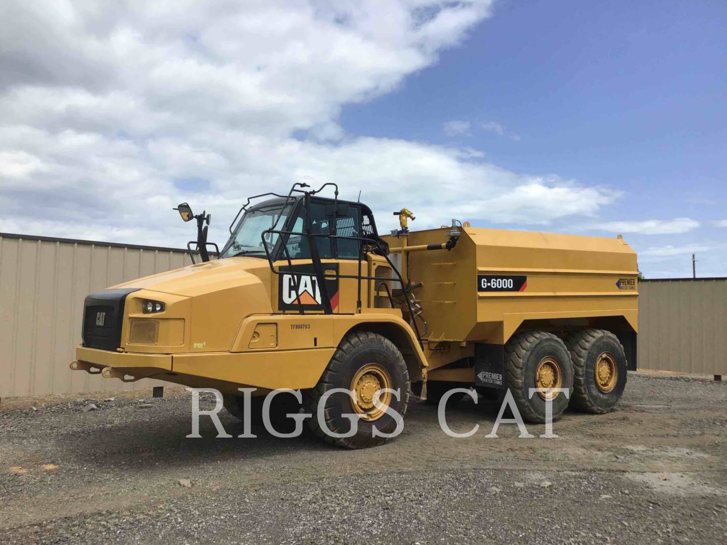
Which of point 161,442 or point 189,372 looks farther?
point 161,442

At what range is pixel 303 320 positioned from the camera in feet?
19.3

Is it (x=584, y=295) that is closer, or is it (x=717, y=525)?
(x=717, y=525)

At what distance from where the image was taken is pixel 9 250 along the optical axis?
878 cm

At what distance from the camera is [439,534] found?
3984 mm

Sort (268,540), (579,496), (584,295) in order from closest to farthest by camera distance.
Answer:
(268,540) → (579,496) → (584,295)

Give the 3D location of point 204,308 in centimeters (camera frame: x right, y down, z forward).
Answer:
(-144, 33, 529)

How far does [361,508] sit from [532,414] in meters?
4.11

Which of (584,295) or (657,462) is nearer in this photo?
(657,462)

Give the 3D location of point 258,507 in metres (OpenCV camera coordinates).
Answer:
(-0.80, 1.79, 4.44)

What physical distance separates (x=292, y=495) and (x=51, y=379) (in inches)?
240

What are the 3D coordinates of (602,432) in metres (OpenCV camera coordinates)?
(3.04, 2.04, 7.43)

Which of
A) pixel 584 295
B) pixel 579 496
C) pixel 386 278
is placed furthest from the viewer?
pixel 584 295

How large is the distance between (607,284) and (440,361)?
10.4ft

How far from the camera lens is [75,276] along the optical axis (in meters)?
9.45

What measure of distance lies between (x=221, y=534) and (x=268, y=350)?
195 centimetres

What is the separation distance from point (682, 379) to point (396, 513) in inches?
446

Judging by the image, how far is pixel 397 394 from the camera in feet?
21.5

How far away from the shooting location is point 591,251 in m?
8.88

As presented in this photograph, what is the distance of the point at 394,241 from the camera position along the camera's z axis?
842 centimetres

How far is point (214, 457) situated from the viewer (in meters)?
6.00

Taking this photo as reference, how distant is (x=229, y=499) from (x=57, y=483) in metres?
1.70

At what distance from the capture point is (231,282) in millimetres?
5535
